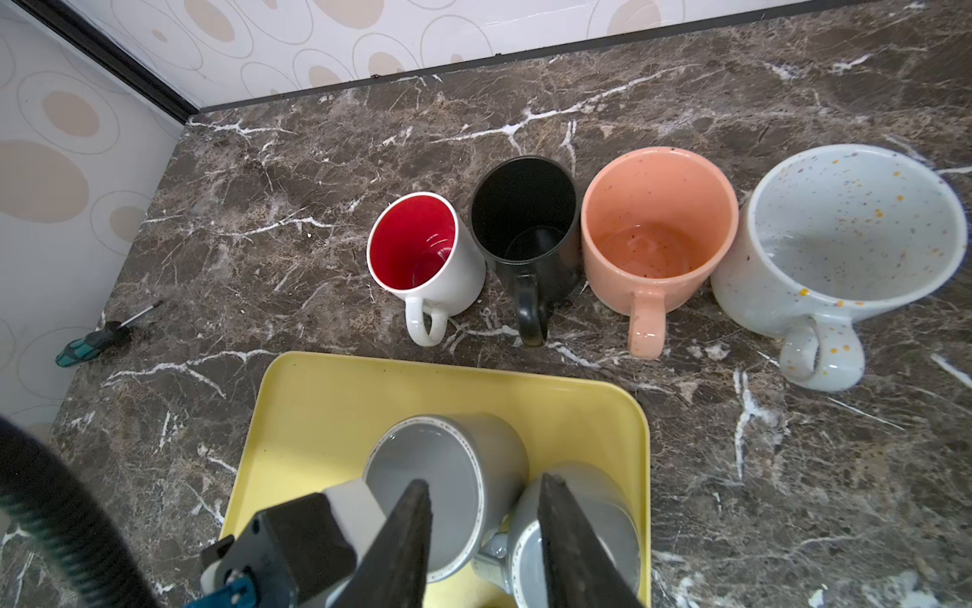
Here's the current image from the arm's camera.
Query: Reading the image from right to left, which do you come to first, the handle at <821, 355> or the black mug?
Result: the handle
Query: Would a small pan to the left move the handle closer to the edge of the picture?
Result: yes
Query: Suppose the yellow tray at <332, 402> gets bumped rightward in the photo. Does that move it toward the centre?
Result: yes
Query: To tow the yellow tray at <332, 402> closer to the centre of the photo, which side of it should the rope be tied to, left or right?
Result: right
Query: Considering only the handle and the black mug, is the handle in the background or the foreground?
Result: the foreground
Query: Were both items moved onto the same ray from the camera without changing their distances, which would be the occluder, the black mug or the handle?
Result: the handle
